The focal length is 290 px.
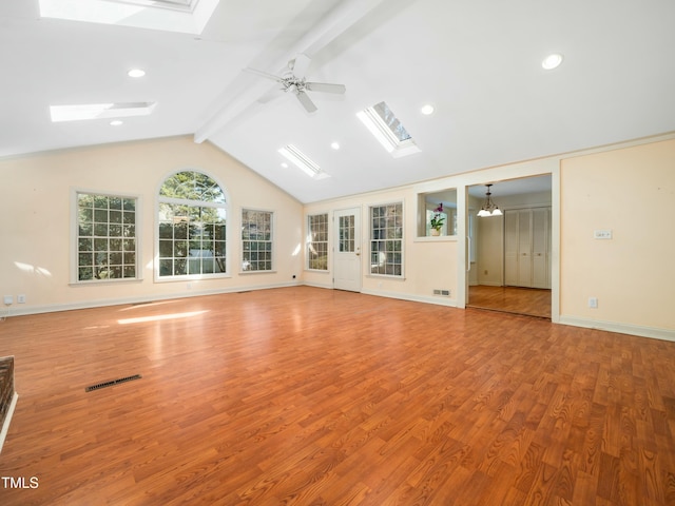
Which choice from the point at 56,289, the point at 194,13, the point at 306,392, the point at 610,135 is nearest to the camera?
the point at 306,392

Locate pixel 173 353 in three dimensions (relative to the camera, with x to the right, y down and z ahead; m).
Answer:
(-1.69, 1.04, 2.99)

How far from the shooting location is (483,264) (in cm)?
866

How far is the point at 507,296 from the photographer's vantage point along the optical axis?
652 centimetres

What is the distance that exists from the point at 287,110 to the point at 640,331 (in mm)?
5843

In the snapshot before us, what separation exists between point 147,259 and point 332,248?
13.7 feet

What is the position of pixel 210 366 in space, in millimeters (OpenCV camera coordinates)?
(-1172, 1046, 2668)

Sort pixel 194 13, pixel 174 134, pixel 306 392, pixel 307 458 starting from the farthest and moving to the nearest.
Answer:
1. pixel 174 134
2. pixel 194 13
3. pixel 306 392
4. pixel 307 458

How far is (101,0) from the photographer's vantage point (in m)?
2.17

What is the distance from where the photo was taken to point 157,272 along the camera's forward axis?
596cm

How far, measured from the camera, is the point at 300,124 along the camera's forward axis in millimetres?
5195

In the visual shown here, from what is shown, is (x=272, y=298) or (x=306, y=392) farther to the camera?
(x=272, y=298)

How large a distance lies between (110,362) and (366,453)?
104 inches

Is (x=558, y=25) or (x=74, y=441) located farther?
(x=558, y=25)

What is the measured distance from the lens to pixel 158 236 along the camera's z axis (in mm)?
5988

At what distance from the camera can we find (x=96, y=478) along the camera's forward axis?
1354mm

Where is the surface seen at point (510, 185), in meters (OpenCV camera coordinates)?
(4.10, -1.61, 6.84)

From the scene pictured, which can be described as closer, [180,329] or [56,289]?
[180,329]

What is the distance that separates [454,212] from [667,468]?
7.19m

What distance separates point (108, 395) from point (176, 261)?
4.60 m

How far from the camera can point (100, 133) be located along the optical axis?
15.3 feet

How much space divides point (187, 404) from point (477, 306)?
4.89 m

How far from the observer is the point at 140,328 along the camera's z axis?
3.92m
